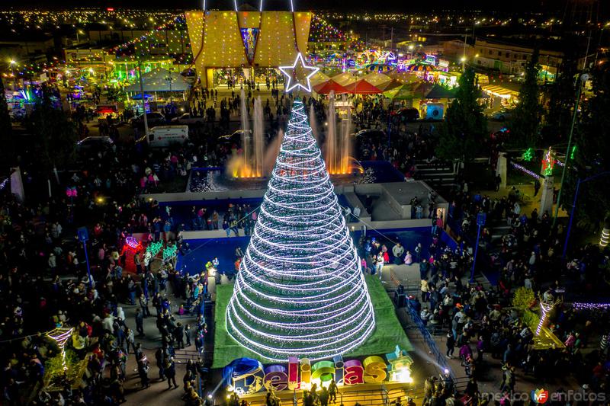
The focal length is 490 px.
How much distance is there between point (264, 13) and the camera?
4709cm

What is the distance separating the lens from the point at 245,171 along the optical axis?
27250 millimetres

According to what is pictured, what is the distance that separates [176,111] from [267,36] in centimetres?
1297

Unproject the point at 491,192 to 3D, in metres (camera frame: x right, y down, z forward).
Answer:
(9.94, -0.57, 26.05)

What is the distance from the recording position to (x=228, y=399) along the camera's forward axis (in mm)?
11398

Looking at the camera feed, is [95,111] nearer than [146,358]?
No

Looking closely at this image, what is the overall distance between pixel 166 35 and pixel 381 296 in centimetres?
5230

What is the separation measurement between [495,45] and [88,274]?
5836cm

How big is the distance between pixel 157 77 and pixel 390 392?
3602 centimetres

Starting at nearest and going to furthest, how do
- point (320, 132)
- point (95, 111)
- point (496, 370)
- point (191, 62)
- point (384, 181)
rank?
point (496, 370), point (384, 181), point (320, 132), point (95, 111), point (191, 62)

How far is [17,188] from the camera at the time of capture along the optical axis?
2288 cm

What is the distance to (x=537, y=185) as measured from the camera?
24.9 metres

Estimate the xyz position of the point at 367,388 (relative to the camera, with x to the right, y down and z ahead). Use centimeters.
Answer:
(159, 475, 1252)

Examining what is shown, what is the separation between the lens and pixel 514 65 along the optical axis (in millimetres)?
54344

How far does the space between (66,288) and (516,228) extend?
17.0 m

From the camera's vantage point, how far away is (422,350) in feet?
46.8

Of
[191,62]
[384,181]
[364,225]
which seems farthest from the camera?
[191,62]

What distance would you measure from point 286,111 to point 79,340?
31.0 metres

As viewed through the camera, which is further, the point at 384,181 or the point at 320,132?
the point at 320,132

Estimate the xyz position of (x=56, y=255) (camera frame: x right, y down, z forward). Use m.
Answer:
(-9.05, 1.91, 17.77)

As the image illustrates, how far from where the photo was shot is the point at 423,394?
12.4m

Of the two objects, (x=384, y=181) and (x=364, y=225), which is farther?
(x=384, y=181)

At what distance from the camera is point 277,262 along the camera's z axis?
14375mm
